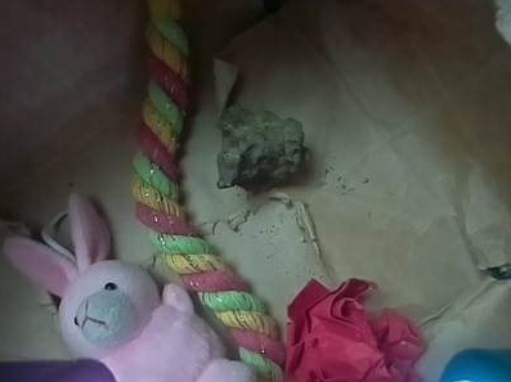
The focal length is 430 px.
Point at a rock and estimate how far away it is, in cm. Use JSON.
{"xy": [259, 148], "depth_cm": 16.5}
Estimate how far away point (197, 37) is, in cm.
18.9
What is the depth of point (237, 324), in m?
0.174
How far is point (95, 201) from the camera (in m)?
0.192
